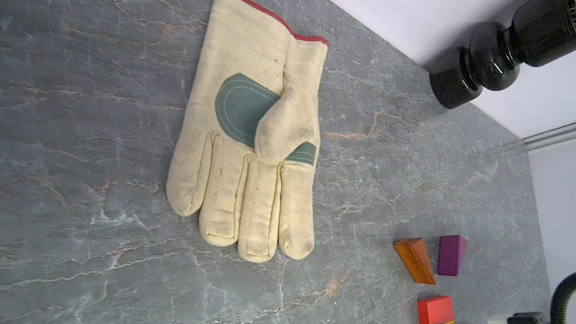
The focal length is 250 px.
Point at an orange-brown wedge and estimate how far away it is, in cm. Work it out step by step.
Pixel: (415, 260)
Endpoints: (406, 239), (429, 284)
Size in the image = √((429 - 406)² + (284 - 239)²) = 51 px
Physical size ≈ 6.7 cm
Distance from the camera = focal length × physical size / size in the image = 250 × 6.7 / 51 = 32.8 cm
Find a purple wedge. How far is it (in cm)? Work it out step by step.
Pixel: (451, 254)
Endpoints: (451, 276), (453, 235)
Size in the image = √((453 - 451)² + (276 - 235)²) = 41 px
Physical size ≈ 5.7 cm
Distance from the camera = focal length × physical size / size in the image = 250 × 5.7 / 41 = 34.8 cm
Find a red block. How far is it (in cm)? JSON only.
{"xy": [436, 311], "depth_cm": 33.6}
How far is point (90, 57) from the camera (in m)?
0.190
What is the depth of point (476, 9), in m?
0.389
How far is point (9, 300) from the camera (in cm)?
14.9
